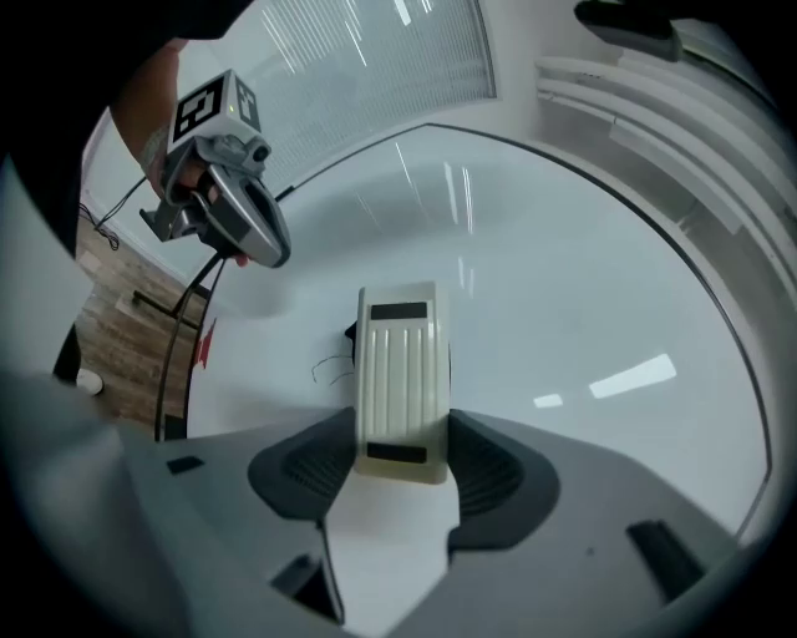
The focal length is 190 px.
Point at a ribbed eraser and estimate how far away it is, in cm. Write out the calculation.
Pixel: (400, 374)
Edges: (355, 381), (448, 381)
Size in pixels = 448 - 355 = 93 px
Actual size ≈ 4.7 cm
Distance from the camera = focal length · actual size / size in pixels = 190 · 4.7 / 93 = 9.6 cm
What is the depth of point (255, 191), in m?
0.15
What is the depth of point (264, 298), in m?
0.28
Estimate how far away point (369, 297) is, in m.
0.10
